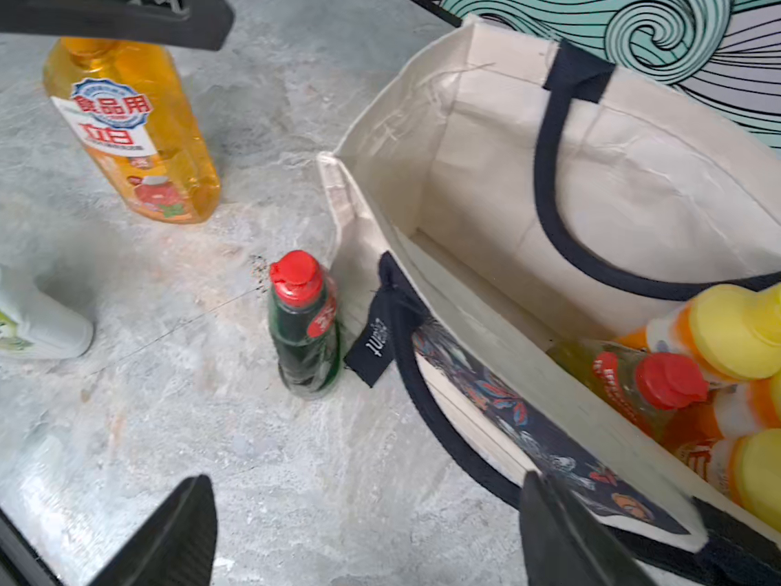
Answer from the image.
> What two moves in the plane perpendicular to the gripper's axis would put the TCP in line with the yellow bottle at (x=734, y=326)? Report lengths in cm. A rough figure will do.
21 cm right / 7 cm down
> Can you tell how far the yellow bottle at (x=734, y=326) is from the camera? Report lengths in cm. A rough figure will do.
26 cm
